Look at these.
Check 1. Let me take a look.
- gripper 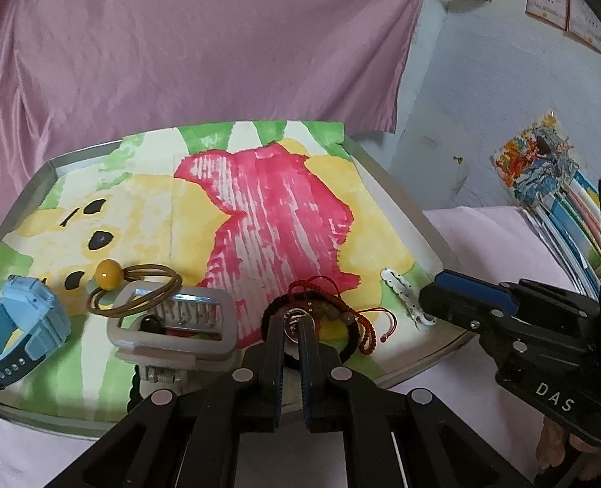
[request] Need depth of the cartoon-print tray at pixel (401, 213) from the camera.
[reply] roughly 21.3 centimetres
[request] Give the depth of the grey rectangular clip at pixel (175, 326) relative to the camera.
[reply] roughly 12.1 centimetres
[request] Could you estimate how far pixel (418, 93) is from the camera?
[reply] roughly 103.6 centimetres
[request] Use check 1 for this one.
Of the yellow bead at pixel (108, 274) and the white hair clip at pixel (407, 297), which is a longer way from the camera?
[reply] the white hair clip
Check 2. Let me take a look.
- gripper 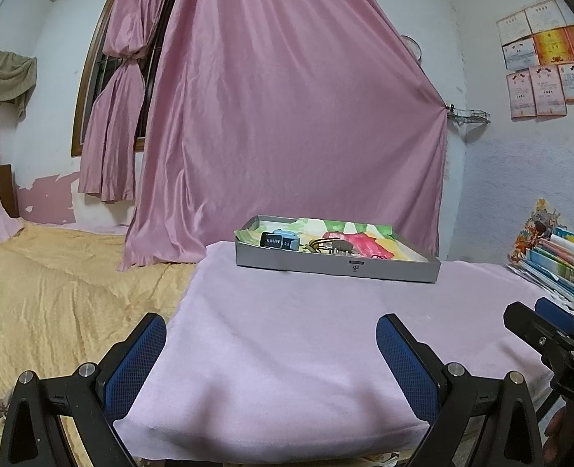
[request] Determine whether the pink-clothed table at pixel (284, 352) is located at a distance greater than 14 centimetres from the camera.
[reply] yep
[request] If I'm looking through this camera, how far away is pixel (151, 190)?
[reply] roughly 102.5 centimetres
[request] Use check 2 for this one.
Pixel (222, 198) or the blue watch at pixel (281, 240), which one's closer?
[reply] the blue watch at pixel (281, 240)
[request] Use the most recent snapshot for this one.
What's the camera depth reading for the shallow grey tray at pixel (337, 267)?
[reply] roughly 37.0 centimetres
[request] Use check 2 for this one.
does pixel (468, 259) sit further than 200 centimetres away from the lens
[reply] nope
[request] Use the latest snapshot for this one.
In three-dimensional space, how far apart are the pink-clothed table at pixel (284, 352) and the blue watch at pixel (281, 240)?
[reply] roughly 19.7 centimetres
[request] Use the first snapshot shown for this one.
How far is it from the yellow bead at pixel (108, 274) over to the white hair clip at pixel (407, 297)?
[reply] roughly 18.7 centimetres
